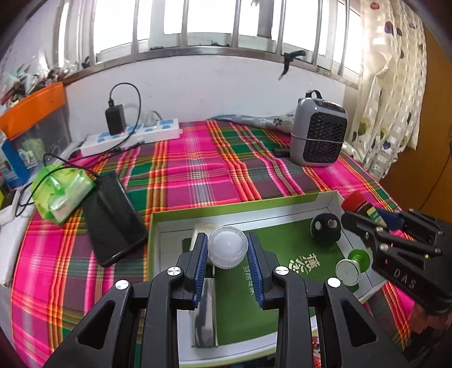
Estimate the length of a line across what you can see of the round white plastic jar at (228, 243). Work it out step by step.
Actual size ≈ 2.9 cm
Edge pixels: (228, 225), (228, 269)
Size in the image = 269 - 225 = 44 px
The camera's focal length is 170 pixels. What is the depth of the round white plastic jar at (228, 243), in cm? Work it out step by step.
Distance from the camera = focal length · actual size / size in the image = 170 · 2.9 / 44 = 11.2 cm
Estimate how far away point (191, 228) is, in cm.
19.1
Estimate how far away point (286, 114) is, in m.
0.51
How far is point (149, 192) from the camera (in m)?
0.23
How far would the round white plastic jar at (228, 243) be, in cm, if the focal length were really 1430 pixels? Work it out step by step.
Distance from the camera = focal length · actual size / size in the image = 1430 · 2.9 / 44 = 94.2 cm
